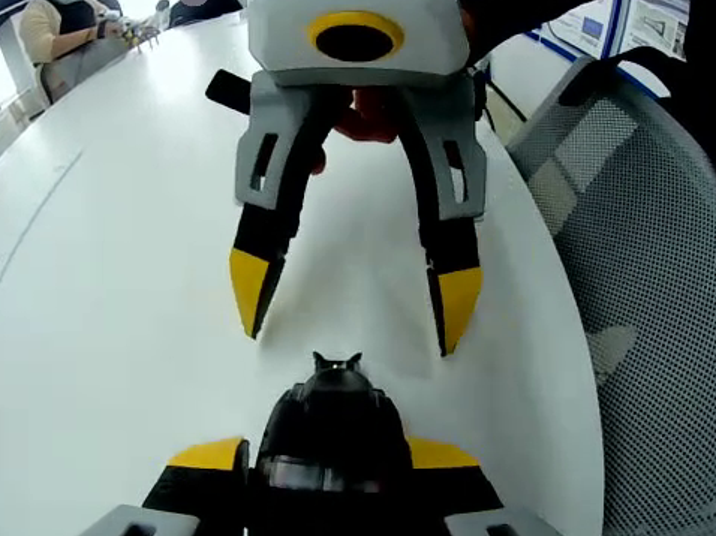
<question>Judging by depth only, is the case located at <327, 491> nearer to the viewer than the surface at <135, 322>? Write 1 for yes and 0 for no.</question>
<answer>1</answer>
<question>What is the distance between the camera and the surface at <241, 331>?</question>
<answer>Estimated at 19 cm.</answer>
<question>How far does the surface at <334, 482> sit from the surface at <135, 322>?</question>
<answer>The distance is about 19 cm.</answer>
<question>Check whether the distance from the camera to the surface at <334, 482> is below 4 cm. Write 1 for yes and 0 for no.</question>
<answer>0</answer>
